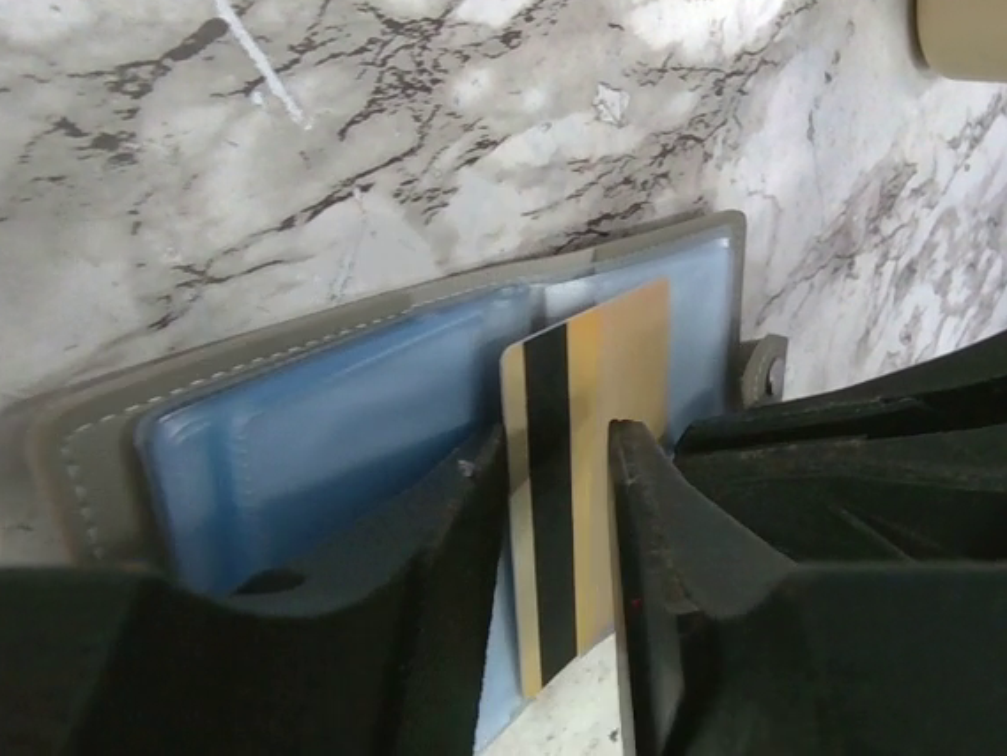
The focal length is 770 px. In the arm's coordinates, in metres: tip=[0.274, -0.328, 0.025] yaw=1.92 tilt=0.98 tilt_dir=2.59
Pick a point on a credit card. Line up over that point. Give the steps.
Credit card: at (588, 438)
Spot straight below the gripper: (544, 432)
Gap right in the picture ≈ 0.014 m
Gap up in the picture ≈ -0.006 m
Picture right, in the arm's axes = (cos(yaw), sin(yaw)) = (cos(1.92), sin(1.92)) = (-0.342, 0.940)
Picture up, in the arm's axes = (-sin(yaw), cos(yaw)) = (-0.940, -0.342)
Move = gap right × picture right + gap up × picture up = 0.014 × (-0.342, 0.940) + (-0.006) × (-0.940, -0.342) = (0.001, 0.015) m
Goal = tip + move = (0.274, -0.328) + (0.001, 0.015) = (0.275, -0.313) m
Distance to move = √(0.001² + 0.015²) = 0.015 m
Lined up already (within 0.02 m)? 0.015 < 0.02, so yes
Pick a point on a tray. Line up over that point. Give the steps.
Tray: at (977, 4)
Spot straight below the gripper: (544, 432)
Gap right in the picture ≈ 0.198 m
Gap up in the picture ≈ 0.090 m
Picture right, in the arm's axes = (cos(yaw), sin(yaw)) = (cos(1.92), sin(1.92)) = (-0.342, 0.940)
Picture up, in the arm's axes = (-sin(yaw), cos(yaw)) = (-0.940, -0.342)
Move = gap right × picture right + gap up × picture up = 0.198 × (-0.342, 0.940) + 0.090 × (-0.940, -0.342) = (-0.152, 0.155) m
Goal = tip + move = (0.274, -0.328) + (-0.152, 0.155) = (0.122, -0.173) m
Distance to move = √((-0.152)² + 0.155²) = 0.217 m
Lined up already (within 0.02 m)? 0.217 ≥ 0.02, so no
